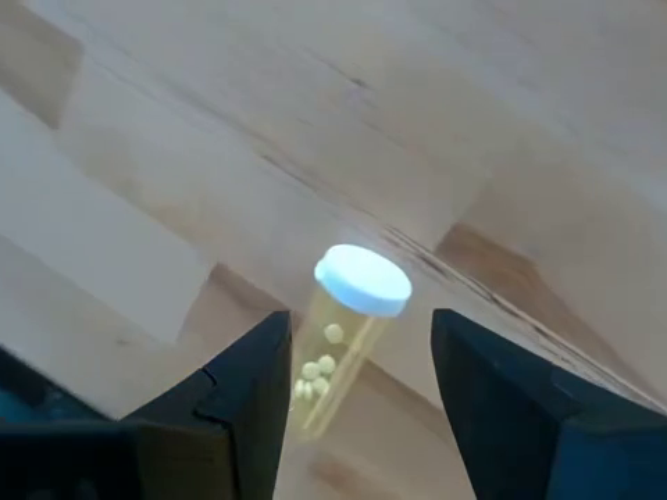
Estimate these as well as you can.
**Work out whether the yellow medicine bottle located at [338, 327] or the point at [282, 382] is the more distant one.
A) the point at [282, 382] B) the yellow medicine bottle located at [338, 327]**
B

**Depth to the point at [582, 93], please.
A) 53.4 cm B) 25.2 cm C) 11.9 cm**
C

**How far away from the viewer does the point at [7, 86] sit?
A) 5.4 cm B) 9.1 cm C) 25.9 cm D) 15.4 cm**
D

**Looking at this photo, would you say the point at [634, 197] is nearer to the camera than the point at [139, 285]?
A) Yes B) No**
A

